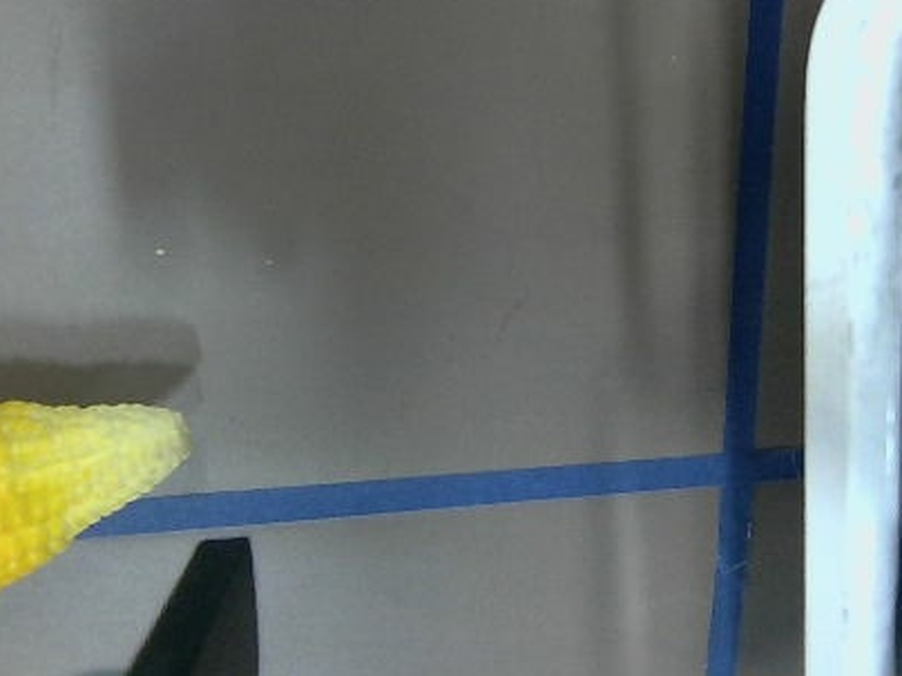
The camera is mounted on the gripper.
Question: How far above or below the gripper's pointing line does the white metal handle sit in the in-hand camera?
Answer: Up by 3.2 inches.

Question: The white metal handle — left of the gripper or not?
Answer: No.

Question: Estimate the camera's range to the white metal handle.
Answer: 5.0 inches.

